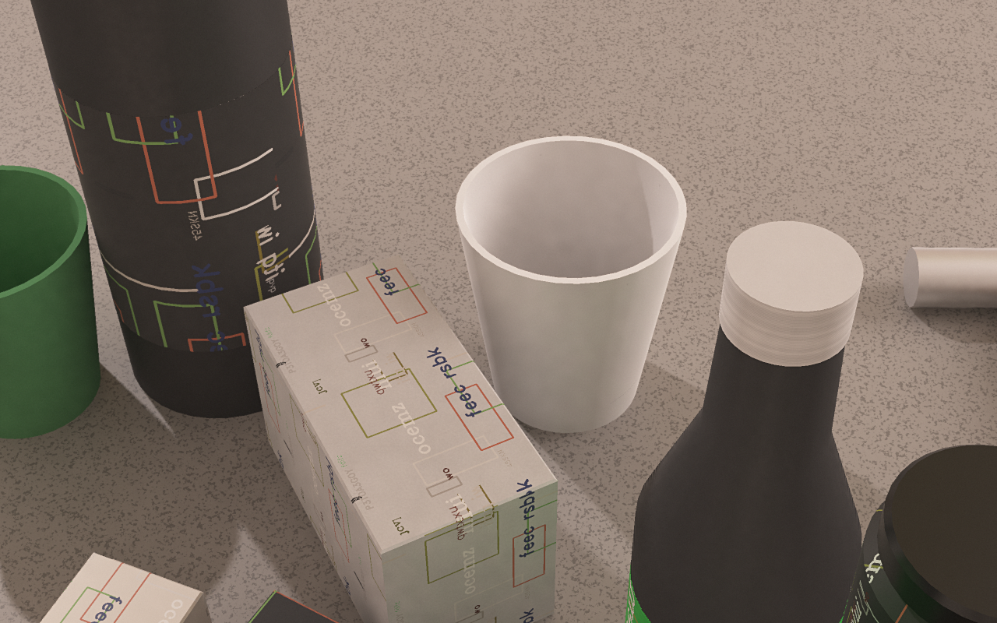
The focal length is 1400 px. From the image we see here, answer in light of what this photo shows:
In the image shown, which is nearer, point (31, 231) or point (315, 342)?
point (315, 342)

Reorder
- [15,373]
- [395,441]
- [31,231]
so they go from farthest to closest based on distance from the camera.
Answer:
[31,231]
[15,373]
[395,441]

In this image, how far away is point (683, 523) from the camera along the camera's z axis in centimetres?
35.4

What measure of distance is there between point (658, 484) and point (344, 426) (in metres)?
0.15

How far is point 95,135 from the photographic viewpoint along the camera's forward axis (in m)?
0.50

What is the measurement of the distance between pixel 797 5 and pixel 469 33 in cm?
19.3

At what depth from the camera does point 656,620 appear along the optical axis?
1.236ft

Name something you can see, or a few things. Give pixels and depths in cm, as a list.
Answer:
- box (403, 453): 47.3 cm
- cup (568, 230): 59.2 cm

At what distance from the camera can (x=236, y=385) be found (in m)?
0.58

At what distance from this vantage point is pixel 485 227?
568 millimetres

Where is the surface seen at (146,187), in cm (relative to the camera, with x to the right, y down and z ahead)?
(-12.7, -4.5, 50.5)

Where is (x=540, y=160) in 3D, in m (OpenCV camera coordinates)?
(0.017, -0.062, 0.571)

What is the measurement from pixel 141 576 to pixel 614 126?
35.6 centimetres

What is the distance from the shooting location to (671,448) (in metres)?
0.37

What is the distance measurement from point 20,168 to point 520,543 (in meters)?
0.26

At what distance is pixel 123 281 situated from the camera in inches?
21.63

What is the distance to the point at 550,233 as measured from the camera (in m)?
0.59

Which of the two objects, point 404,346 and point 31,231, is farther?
point 31,231
